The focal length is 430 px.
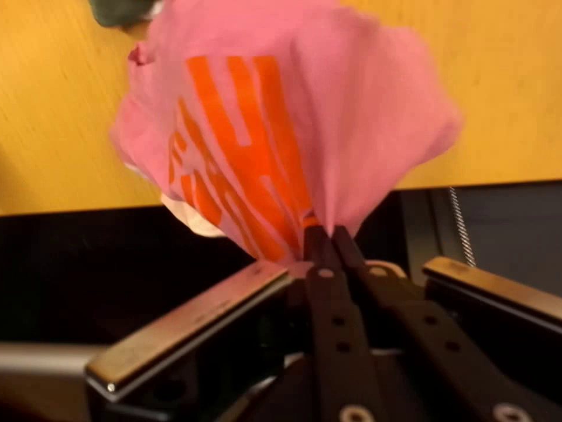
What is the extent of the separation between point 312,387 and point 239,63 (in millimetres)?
159

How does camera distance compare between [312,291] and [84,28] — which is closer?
[312,291]

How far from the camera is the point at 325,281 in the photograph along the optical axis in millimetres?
124

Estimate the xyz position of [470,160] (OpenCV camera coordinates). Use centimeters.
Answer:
(18.7, -5.0, 43.6)

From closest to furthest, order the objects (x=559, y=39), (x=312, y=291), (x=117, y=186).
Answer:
(x=312, y=291) < (x=559, y=39) < (x=117, y=186)

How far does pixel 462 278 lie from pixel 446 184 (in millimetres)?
359

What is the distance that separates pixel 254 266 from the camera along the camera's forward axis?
0.422ft

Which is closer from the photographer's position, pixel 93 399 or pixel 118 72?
pixel 93 399

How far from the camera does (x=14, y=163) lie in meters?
0.512

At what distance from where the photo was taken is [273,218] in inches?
7.99

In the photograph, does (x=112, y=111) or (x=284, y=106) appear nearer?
(x=284, y=106)

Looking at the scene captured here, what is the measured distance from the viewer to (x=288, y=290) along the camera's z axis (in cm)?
12.5

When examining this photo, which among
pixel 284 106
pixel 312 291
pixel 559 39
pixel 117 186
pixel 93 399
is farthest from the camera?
pixel 117 186

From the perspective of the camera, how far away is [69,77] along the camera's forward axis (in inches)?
16.64

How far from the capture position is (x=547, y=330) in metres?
0.104

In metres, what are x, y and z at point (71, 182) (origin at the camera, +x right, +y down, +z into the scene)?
(-0.261, -0.035, 0.522)

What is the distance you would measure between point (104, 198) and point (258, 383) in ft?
1.563

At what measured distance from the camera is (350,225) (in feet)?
0.639

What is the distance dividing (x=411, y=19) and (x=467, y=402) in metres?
0.342

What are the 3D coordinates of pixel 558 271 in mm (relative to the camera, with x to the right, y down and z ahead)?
(261, 57, 421)

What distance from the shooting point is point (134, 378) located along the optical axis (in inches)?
3.30

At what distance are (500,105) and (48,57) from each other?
0.426m

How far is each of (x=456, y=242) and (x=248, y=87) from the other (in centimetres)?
33.8
